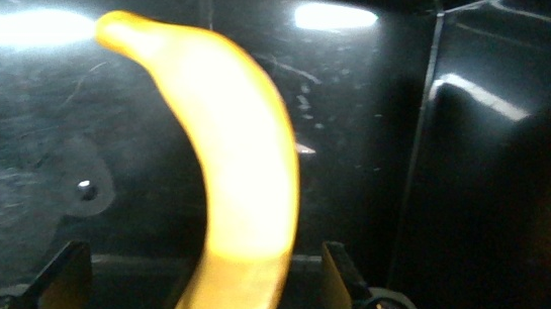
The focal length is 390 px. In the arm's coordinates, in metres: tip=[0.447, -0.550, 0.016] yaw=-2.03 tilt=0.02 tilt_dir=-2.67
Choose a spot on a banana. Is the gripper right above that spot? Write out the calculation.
Banana: at (238, 162)
Going straight down, the gripper lands at: (206, 263)
Offset right in the image ≈ 0.013 m
Offset up in the image ≈ 0.048 m
Image right, in the arm's axes = (cos(yaw), sin(yaw)) = (cos(-2.03), sin(-2.03)) = (-0.443, -0.896)
Image up, in the arm's axes = (-sin(yaw), cos(yaw)) = (0.896, -0.443)
Move = offset right × image right + offset up × image up = 0.013 × (-0.443, -0.896) + 0.048 × (0.896, -0.443) = (0.037, -0.033) m
New position = tip + move = (0.447, -0.550) + (0.037, -0.033) = (0.484, -0.583) m
Distance to move = √(0.037² + (-0.033)²) = 0.050 m
Lined up (within 0.02 m)? 0.050 ≥ 0.02, so no
